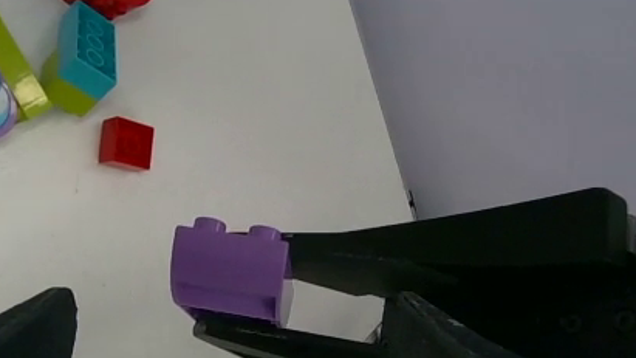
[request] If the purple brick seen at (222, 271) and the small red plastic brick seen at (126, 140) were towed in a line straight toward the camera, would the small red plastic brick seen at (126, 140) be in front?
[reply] no
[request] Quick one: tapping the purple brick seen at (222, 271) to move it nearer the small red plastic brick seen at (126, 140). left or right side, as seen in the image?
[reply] right
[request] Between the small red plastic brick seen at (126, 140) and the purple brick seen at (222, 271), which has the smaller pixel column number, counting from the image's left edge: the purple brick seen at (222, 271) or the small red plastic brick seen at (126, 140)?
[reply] the small red plastic brick
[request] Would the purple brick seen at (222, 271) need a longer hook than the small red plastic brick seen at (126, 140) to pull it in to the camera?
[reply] no
